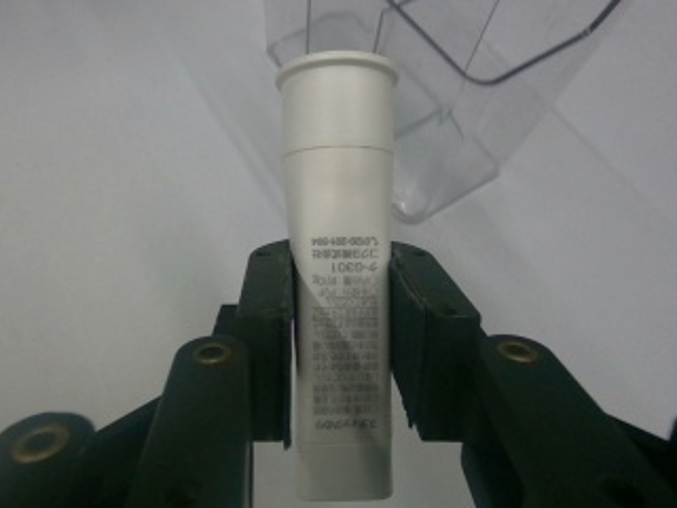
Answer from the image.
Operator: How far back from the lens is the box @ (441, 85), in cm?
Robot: The camera is 14 cm from the box @ (441, 85).
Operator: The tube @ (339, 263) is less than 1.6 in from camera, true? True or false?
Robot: False
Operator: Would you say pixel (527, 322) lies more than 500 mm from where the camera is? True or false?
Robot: False
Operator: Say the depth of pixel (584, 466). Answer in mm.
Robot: Depth: 47 mm.
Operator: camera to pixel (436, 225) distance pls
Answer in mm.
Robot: It's roughly 210 mm from the lens.
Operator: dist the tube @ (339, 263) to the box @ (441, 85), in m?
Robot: About 0.08 m apart.
